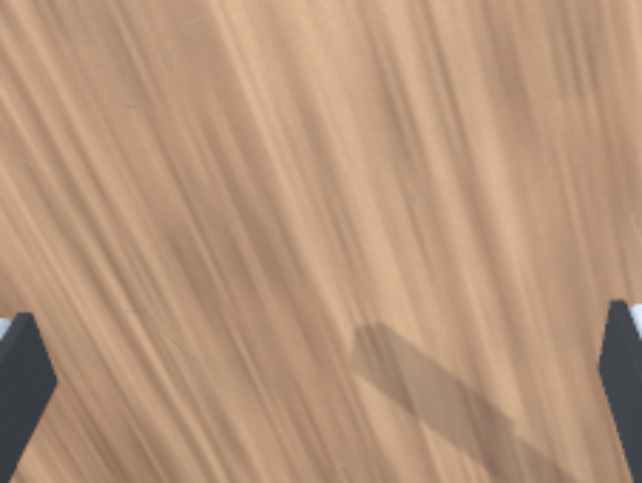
<question>does pixel (x=188, y=453) exceed 5 inches in distance from the camera
Reply YES or NO.</question>
<answer>YES</answer>
<question>between pixel (x=592, y=115) and pixel (x=259, y=265) which is further from camera</question>
<answer>pixel (x=259, y=265)</answer>
<question>From the camera's point of view, which is nearer: pixel (x=146, y=15) or pixel (x=390, y=450)?</question>
<answer>pixel (x=146, y=15)</answer>
<question>Estimate the distance from the camera to pixel (x=427, y=245). Report lengths in inches. Round it. Leave out the unit.</question>
<answer>5</answer>
<question>Could you work out the distance between pixel (x=188, y=453) and pixel (x=390, y=450)? Report lengths in inches. Round it. Leave out the unit.</question>
<answer>2</answer>
<question>How far from pixel (x=259, y=265) is pixel (x=146, y=15)? Report lengths in inches. Round it. Leave out the unit.</question>
<answer>2</answer>
